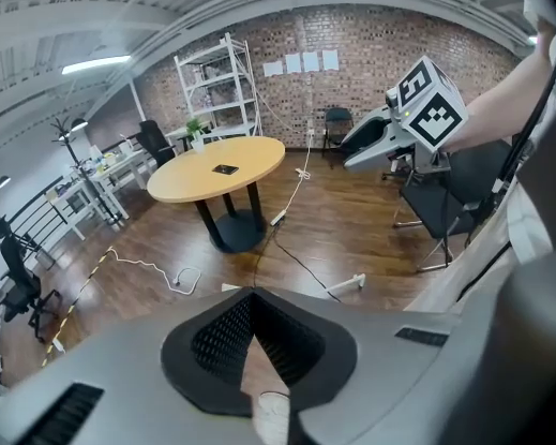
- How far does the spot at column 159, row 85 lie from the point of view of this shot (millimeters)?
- 2221 millimeters
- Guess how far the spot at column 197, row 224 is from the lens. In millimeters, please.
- 1614 millimeters
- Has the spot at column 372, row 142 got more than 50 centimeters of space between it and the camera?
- no
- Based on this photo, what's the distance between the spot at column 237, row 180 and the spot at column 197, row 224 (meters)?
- 1.141 meters
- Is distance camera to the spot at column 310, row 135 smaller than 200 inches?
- yes
